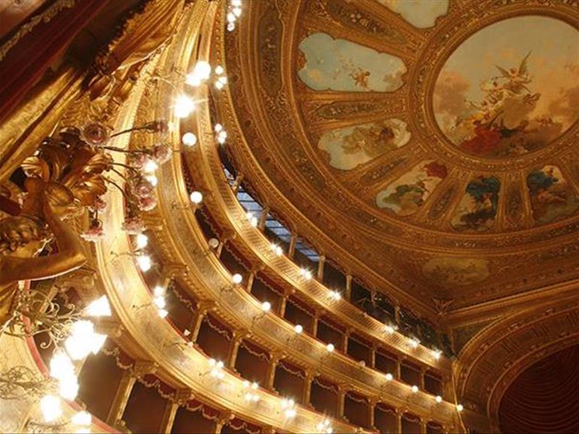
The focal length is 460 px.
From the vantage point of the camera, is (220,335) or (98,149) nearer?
(98,149)

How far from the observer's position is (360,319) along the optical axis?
1457 centimetres

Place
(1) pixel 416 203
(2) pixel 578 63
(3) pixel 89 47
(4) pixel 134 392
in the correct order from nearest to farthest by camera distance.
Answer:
(3) pixel 89 47, (4) pixel 134 392, (2) pixel 578 63, (1) pixel 416 203

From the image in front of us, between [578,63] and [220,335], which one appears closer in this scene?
[220,335]

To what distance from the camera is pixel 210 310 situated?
10.7 meters

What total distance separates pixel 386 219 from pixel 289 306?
240 inches

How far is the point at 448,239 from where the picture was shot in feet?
58.9

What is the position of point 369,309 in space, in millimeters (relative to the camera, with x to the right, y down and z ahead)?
(2672, 3075, 15479)

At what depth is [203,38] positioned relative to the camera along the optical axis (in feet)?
29.8

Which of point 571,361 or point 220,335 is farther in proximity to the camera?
point 571,361

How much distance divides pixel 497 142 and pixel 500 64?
2747 millimetres

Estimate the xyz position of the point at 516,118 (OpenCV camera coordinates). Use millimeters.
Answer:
(7733, -3341, 15780)

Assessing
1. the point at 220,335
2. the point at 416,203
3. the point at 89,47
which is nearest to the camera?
the point at 89,47

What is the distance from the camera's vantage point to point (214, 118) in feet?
40.5

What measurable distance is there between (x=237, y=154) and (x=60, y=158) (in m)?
9.84

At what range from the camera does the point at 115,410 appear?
819cm

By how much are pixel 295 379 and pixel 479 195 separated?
9.98 meters

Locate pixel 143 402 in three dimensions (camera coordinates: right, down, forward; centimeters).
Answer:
(-282, 359, 897)

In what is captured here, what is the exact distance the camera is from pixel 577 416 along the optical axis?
16.9 metres

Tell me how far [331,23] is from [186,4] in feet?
31.0

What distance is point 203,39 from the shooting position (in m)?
9.11

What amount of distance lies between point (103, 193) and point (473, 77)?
13.9 meters

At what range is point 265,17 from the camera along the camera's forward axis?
509 inches
